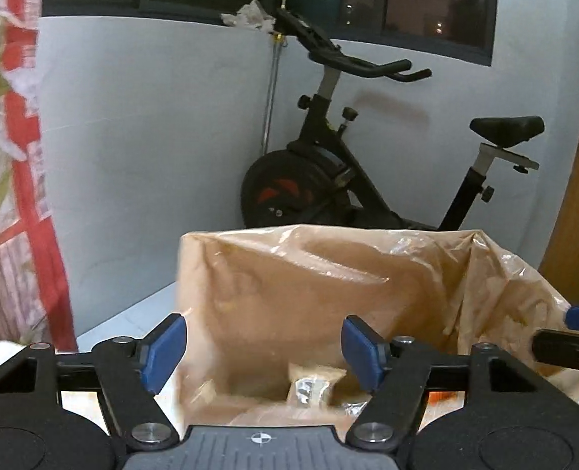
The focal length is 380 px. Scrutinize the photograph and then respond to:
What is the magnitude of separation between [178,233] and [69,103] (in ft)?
2.149

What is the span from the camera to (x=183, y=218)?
52.88 inches

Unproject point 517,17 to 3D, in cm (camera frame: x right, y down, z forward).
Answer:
(82.3, -75.5, 98.0)

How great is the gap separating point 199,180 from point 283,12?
2.228ft

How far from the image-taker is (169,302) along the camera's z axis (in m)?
1.330

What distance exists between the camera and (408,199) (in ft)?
4.656

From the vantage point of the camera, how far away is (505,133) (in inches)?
36.02

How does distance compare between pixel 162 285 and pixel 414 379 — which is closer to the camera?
pixel 414 379

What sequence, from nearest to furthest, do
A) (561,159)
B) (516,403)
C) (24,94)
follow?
(516,403) < (24,94) < (561,159)

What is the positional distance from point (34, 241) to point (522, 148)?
53.59 inches

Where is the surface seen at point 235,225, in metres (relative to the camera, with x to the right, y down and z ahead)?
(-0.234, -0.043, 1.622)

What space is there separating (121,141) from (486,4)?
4.470 feet

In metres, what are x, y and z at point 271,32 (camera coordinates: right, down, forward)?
(-0.065, -0.854, 1.432)

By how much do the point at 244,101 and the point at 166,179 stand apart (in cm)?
48.2

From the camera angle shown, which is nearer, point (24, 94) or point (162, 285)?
point (24, 94)

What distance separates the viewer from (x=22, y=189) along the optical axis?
496 mm

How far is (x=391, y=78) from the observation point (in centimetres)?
131.2

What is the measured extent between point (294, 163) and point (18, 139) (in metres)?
0.967

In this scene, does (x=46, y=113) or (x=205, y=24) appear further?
(x=205, y=24)

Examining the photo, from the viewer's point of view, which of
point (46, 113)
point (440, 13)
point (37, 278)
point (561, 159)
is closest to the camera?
point (37, 278)

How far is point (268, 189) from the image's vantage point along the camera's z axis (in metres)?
1.425

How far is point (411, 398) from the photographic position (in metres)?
0.072

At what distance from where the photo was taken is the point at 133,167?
1.073 meters
